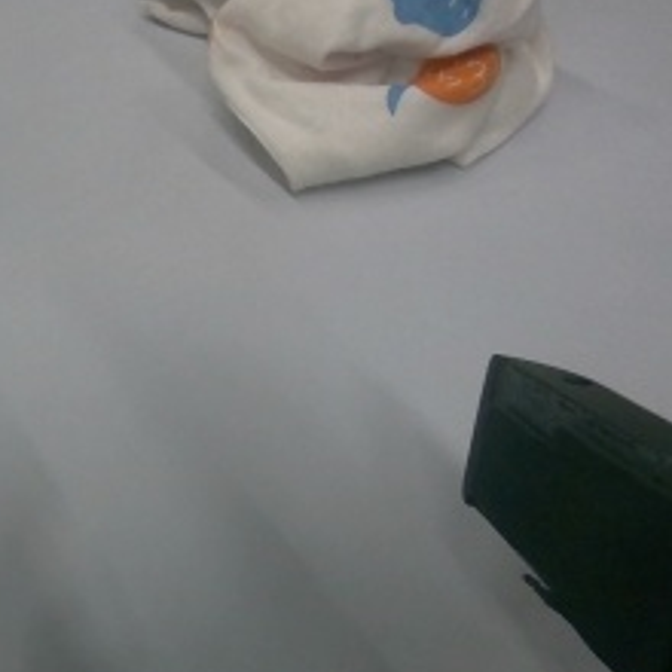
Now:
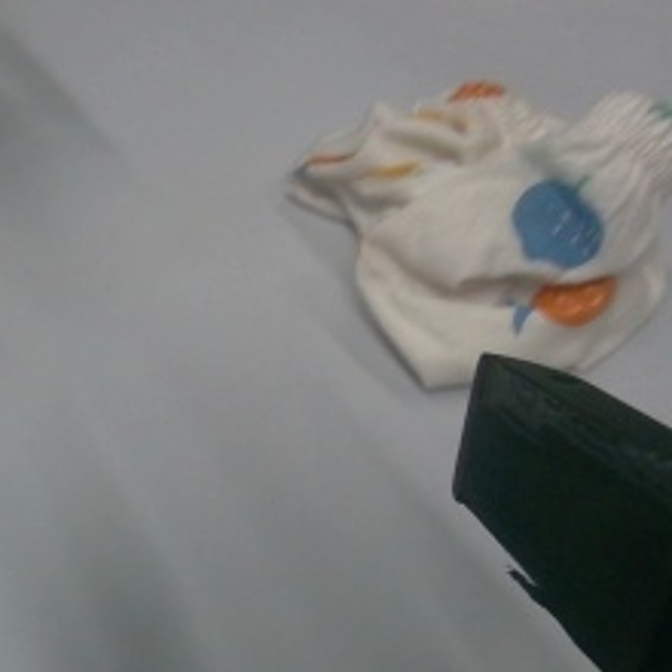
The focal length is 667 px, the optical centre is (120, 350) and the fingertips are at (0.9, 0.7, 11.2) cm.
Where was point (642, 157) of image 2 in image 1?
out of view
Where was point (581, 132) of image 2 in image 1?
out of view
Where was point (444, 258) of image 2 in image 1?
[306, 28]
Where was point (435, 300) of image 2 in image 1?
[298, 83]
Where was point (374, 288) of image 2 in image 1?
[229, 76]
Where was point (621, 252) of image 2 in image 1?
[503, 11]
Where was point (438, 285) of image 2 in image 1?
[301, 65]
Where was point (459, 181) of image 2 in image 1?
out of view
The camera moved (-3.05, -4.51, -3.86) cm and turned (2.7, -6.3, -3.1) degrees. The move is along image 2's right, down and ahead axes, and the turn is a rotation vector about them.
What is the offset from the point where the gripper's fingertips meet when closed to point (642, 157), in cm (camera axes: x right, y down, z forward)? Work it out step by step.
In image 1: out of view, so can't triangulate
Depth by eye ≈ 19.9 cm
Right of the camera ≈ 15.8 cm
Down from the camera ≈ -5.8 cm
From the fingertips = (right, down, depth) - fingertips = (15.8, -5.8, 19.9) - (0.9, 0.7, 11.2) = (14.9, -6.5, 8.7) cm
Between the fingers? no
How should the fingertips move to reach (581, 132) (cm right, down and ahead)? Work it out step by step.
In image 1: out of view, so can't triangulate
Depth by eye ≈ 20.5 cm
Right of the camera ≈ 14.3 cm
Down from the camera ≈ -6.8 cm
From the fingertips = (right, down, depth) - fingertips = (14.3, -6.8, 20.5) - (0.9, 0.7, 11.2) = (13.4, -7.5, 9.3) cm
Between the fingers? no
